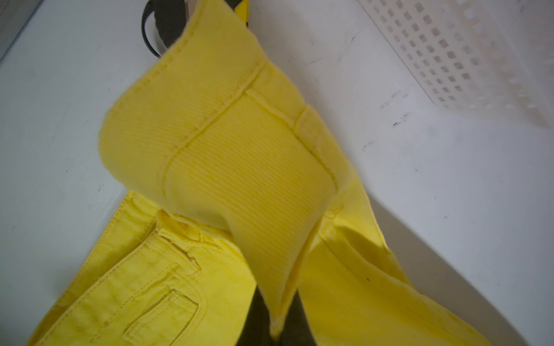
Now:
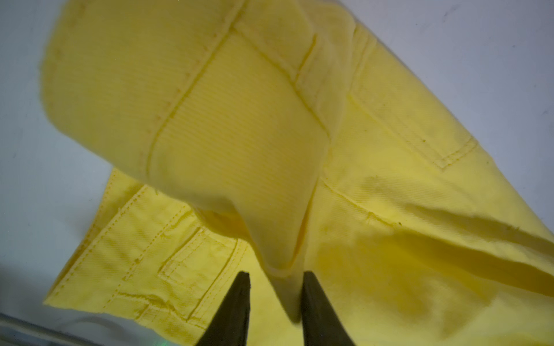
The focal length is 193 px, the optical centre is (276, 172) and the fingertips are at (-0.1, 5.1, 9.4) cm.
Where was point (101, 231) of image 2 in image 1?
[79, 297]
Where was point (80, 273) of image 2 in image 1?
[53, 337]
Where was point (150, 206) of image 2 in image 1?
[126, 275]
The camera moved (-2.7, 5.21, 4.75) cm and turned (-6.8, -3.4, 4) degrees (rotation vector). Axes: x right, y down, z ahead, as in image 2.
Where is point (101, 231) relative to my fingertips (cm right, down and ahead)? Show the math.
Match in image 1: (79, 297)
Lens distortion: small, but non-square pixels can throw off triangulation
Depth: about 13.7 cm
Right of the camera: about -12.4 cm
Down from the camera: about 3.9 cm
From the fingertips = (right, down, depth) - fingertips = (-12.4, 3.9, 13.7) - (-0.1, 5.1, 9.4) = (-12.3, -1.2, 4.3) cm
Between the fingers? no
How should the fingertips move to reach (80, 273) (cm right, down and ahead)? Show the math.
Match in image 1: (53, 337)
Lens distortion: small, but non-square pixels can throw off triangulation
Depth: about 12.8 cm
Right of the camera: about -13.0 cm
Down from the camera: about 6.3 cm
From the fingertips = (right, down, depth) - fingertips = (-13.0, 6.3, 12.8) - (-0.1, 5.1, 9.4) = (-12.9, 1.2, 3.4) cm
Between the fingers? no
